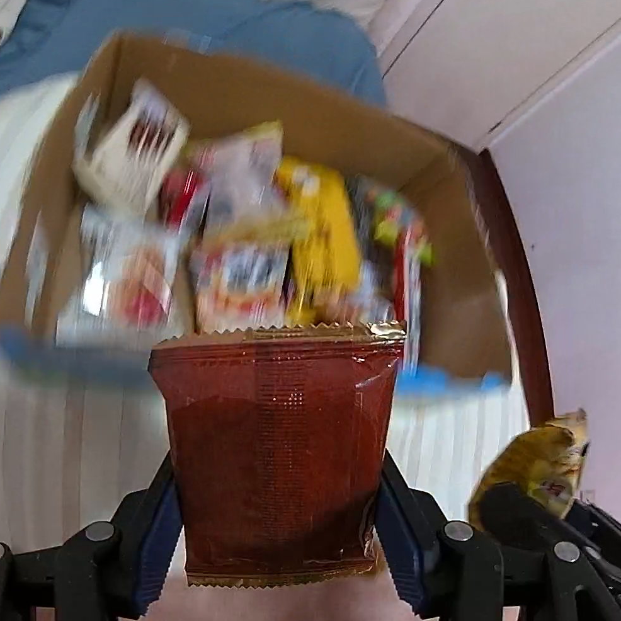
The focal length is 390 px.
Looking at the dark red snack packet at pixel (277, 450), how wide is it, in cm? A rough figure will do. 6 centimeters.
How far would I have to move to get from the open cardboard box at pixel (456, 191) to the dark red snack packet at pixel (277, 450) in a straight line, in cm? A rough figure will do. 34 centimeters.
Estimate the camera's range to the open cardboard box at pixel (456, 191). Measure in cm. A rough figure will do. 32 centimeters.
